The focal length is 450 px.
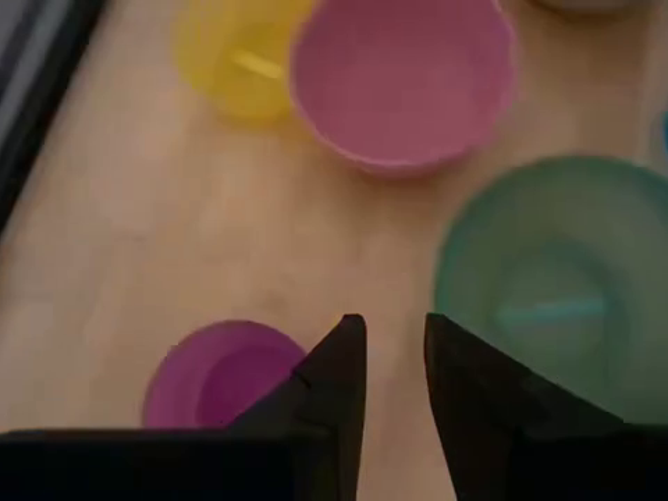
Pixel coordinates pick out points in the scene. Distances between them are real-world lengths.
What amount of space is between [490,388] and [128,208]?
1.177ft

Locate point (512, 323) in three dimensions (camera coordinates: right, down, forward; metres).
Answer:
(0.120, 0.049, 0.295)

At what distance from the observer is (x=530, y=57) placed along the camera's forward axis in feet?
1.114

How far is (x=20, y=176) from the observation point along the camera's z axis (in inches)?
15.11

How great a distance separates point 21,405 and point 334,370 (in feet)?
1.218

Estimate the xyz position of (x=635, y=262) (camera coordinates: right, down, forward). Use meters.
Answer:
(0.195, 0.008, 0.279)

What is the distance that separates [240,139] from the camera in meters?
0.365

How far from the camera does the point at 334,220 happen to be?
337 millimetres

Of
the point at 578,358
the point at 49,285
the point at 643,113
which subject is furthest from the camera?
the point at 49,285

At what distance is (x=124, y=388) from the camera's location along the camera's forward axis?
0.335 metres

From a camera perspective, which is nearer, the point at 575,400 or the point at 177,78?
the point at 575,400

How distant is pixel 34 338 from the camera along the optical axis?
0.357 meters

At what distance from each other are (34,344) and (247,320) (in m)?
0.183

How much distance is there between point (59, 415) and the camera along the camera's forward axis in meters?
0.339

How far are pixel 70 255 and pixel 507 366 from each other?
14.88 inches

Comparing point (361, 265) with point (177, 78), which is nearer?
point (361, 265)

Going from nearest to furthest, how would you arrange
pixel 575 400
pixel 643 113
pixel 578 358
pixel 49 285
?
pixel 575 400, pixel 578 358, pixel 643 113, pixel 49 285

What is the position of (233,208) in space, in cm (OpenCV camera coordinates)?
(-7.7, -3.3, 35.3)

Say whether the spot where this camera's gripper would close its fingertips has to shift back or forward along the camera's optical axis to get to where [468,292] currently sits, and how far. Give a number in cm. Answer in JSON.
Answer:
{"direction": "forward", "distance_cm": 19.3}

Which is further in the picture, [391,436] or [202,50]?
[202,50]

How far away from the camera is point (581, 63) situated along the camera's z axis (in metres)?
0.332

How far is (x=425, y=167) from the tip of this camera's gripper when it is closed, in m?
0.178

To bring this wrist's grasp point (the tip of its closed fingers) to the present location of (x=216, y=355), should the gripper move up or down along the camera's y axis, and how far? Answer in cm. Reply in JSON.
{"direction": "down", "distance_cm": 5.2}

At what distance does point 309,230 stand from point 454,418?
263 mm

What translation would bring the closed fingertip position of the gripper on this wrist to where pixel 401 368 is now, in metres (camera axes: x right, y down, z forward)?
(0.030, 0.060, 0.197)

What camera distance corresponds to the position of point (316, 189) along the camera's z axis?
34.5 centimetres

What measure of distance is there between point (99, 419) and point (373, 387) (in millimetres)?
201
